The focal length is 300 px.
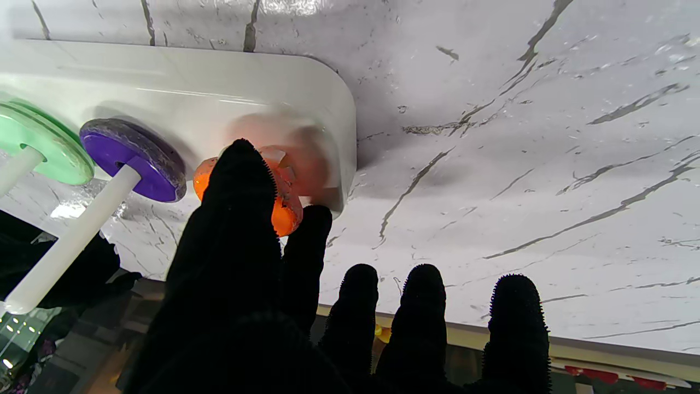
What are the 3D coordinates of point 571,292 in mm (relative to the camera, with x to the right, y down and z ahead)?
(179, 66, 227)

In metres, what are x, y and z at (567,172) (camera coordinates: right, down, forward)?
(0.106, -0.016, 0.138)

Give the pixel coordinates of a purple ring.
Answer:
(134, 159)

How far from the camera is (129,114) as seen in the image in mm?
139

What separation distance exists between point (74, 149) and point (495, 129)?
221mm

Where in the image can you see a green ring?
(38,144)

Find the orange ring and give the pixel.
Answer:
(285, 210)

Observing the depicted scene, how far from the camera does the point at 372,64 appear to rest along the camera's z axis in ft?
0.400

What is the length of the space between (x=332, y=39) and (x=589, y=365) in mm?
628

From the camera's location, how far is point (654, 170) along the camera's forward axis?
12.5 centimetres

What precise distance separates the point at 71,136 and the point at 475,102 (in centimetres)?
21.2

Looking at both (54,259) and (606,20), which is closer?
(606,20)

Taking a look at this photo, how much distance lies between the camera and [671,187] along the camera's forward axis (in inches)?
5.08

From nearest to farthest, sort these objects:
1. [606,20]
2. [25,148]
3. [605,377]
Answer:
[606,20] → [25,148] → [605,377]

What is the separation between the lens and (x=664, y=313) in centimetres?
21.4

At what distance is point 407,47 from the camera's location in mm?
113

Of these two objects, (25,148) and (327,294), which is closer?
(25,148)

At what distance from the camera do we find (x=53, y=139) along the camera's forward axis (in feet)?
0.524

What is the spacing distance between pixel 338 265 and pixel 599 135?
0.242m

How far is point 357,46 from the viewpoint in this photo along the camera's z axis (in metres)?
0.118
